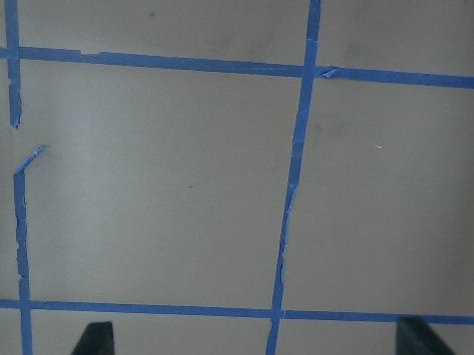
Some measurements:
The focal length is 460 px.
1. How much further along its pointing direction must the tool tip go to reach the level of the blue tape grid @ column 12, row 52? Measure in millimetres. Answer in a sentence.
To be level with the blue tape grid @ column 12, row 52, the gripper must still advance 229 millimetres.
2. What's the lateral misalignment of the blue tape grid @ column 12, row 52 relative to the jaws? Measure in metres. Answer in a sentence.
The TCP must translate sideways to align with the blue tape grid @ column 12, row 52, by 0.181 metres left.
